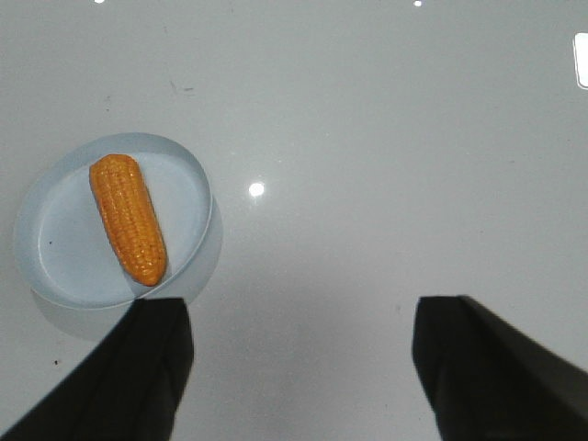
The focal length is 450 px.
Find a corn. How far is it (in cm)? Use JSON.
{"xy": [127, 213], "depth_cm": 39.7}
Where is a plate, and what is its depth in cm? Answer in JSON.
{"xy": [66, 259], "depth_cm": 42.2}
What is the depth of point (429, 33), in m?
0.528
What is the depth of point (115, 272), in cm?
41.2
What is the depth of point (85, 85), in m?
0.527
